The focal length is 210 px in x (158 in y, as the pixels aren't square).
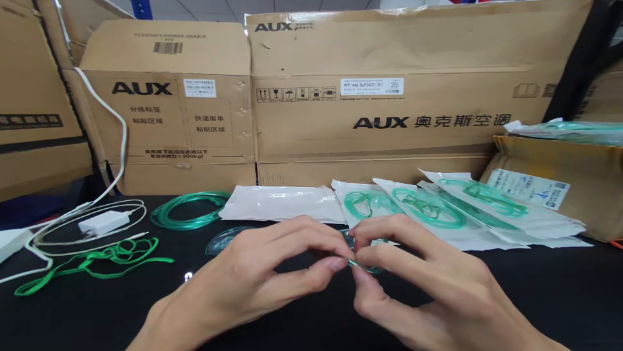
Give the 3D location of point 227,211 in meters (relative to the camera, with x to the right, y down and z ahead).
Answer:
(-0.172, 0.094, 0.426)

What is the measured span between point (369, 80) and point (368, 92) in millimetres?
33

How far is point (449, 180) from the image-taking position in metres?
0.559

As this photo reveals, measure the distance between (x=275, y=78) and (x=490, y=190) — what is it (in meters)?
0.591

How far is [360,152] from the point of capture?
1.718 ft

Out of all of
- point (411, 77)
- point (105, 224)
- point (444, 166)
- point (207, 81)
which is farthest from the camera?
point (444, 166)

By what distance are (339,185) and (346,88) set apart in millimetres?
312

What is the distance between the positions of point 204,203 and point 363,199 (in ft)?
1.222

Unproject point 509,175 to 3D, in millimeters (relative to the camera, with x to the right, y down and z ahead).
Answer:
(452, -6, 511)

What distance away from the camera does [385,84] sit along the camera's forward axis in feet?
1.483

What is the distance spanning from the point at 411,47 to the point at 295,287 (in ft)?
1.925

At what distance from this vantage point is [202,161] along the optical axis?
50.1 cm

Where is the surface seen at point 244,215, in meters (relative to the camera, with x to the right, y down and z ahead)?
(-0.133, 0.101, 0.418)

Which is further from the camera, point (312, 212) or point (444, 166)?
point (444, 166)

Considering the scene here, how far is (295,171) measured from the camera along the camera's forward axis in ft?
1.767

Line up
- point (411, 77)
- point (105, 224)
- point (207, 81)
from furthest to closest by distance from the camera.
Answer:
point (411, 77), point (207, 81), point (105, 224)

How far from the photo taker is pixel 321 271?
0.516ft

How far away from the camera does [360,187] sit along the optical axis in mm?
560

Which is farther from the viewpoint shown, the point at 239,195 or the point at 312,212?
the point at 239,195

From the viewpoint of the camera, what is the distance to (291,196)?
0.521 meters

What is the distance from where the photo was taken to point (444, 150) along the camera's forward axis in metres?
0.548

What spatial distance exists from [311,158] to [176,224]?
0.339 meters
